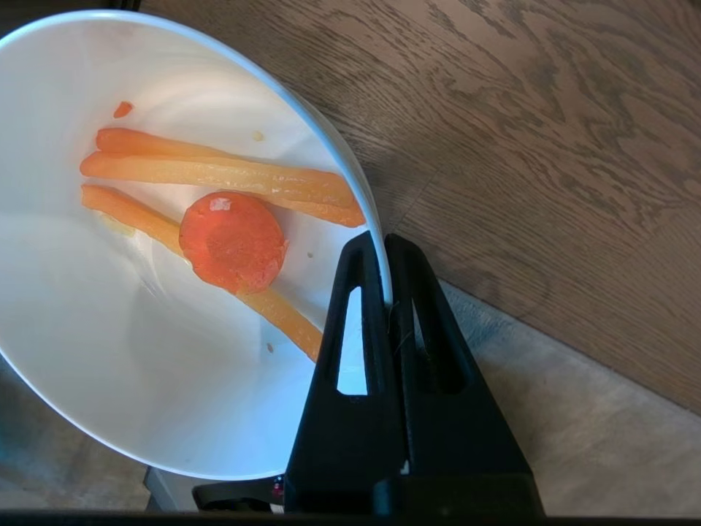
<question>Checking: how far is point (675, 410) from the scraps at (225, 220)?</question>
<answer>969 millimetres</answer>
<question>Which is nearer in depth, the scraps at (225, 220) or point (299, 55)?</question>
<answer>the scraps at (225, 220)</answer>
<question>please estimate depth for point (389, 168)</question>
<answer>610 millimetres</answer>
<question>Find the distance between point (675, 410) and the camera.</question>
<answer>833 millimetres</answer>
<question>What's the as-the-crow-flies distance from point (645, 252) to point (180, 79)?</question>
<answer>699 millimetres</answer>
